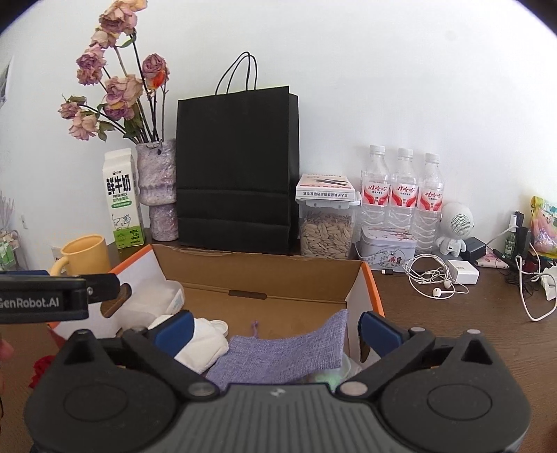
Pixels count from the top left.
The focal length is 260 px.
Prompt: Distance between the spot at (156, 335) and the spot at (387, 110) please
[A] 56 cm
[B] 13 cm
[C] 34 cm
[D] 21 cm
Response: [A]

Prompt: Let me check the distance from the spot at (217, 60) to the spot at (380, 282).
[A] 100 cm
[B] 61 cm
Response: [B]

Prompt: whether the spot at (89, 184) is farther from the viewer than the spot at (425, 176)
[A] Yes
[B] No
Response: [A]

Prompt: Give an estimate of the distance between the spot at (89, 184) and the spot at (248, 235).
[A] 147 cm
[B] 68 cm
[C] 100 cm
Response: [B]

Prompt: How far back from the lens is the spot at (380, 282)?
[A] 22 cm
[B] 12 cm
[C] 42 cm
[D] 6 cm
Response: [C]

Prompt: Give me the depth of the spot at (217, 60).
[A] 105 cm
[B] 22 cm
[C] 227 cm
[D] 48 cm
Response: [D]

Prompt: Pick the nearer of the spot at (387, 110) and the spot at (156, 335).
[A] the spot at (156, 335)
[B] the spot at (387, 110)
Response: [A]

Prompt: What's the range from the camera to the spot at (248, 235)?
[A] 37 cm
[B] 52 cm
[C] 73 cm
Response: [B]

